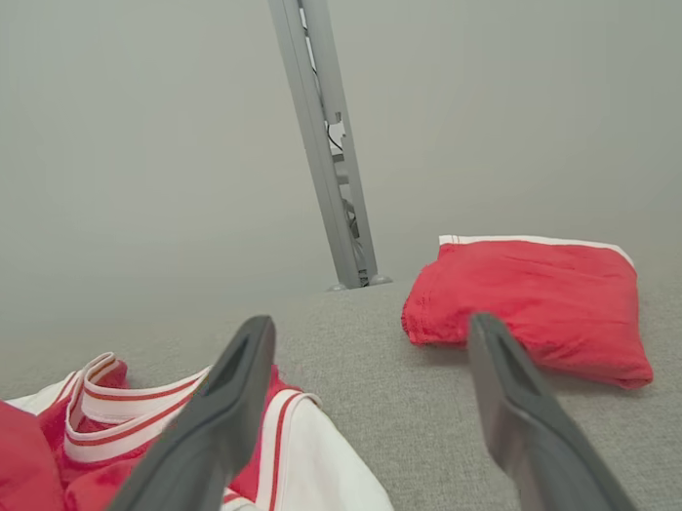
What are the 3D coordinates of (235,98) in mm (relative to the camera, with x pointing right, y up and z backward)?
(-148, 221, -697)

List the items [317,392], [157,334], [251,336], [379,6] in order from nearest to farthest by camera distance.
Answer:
[251,336], [317,392], [157,334], [379,6]

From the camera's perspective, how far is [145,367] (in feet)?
1.316

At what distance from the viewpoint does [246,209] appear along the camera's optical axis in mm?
756

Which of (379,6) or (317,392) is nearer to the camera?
(317,392)

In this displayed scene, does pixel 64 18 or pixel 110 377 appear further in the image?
pixel 64 18

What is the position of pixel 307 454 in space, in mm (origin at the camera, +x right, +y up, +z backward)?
(-17, -99, -233)

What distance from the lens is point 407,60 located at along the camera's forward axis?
0.666 meters

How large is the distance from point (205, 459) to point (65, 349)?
1.597ft

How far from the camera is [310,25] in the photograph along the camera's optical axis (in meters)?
0.666

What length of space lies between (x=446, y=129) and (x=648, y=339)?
0.461 metres

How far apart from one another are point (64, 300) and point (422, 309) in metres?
0.741

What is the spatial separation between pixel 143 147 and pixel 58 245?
0.756 feet

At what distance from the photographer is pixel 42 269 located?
32.10 inches

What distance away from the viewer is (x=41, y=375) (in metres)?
0.429

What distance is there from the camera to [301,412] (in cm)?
25.3

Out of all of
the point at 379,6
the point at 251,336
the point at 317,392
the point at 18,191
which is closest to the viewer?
the point at 251,336

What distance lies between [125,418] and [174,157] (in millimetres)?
504

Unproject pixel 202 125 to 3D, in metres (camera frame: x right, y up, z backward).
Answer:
(-0.200, 0.187, -0.713)

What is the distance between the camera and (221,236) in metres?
0.776

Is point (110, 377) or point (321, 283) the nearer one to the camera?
point (110, 377)

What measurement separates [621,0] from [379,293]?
503 millimetres

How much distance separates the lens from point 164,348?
430 millimetres
